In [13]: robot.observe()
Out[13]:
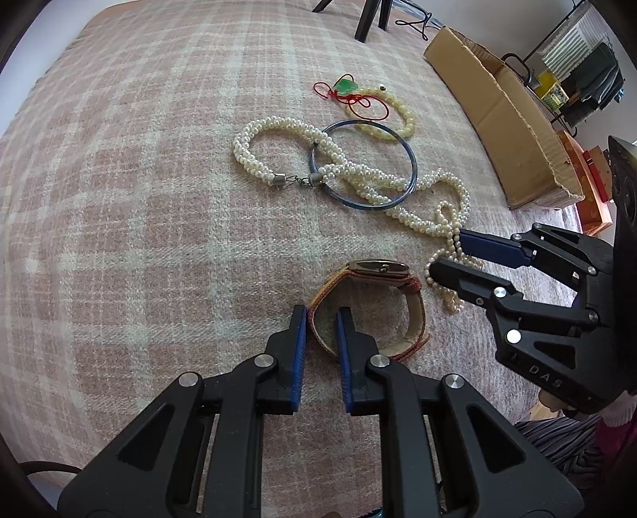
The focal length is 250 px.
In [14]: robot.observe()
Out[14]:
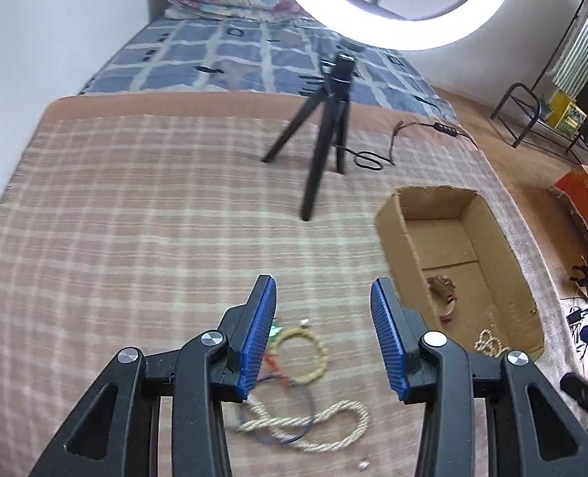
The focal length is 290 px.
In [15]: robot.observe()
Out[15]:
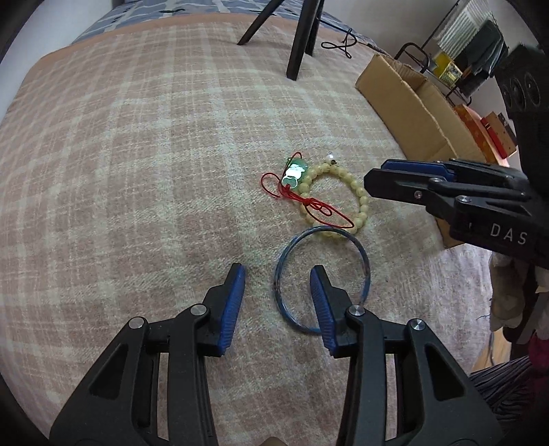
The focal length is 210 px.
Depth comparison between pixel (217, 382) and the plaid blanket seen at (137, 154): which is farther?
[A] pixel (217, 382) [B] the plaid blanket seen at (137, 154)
[B] the plaid blanket seen at (137, 154)
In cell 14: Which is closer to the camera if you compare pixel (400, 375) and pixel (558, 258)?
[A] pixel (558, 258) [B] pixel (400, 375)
[B] pixel (400, 375)
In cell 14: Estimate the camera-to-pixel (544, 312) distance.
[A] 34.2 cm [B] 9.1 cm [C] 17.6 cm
[A] 34.2 cm
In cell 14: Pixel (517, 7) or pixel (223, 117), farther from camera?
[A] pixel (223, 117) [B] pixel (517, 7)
[B] pixel (517, 7)
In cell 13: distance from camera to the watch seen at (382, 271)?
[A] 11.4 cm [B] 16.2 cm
[A] 11.4 cm
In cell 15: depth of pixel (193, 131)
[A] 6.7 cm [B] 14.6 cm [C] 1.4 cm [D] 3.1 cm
[B] 14.6 cm
